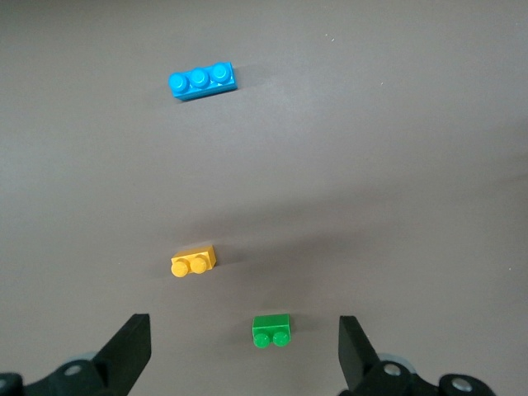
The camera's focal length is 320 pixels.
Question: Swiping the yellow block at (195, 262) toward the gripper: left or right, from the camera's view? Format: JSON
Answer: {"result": "right"}

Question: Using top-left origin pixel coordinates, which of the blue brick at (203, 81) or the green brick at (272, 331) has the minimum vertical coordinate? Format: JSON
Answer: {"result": "the blue brick"}

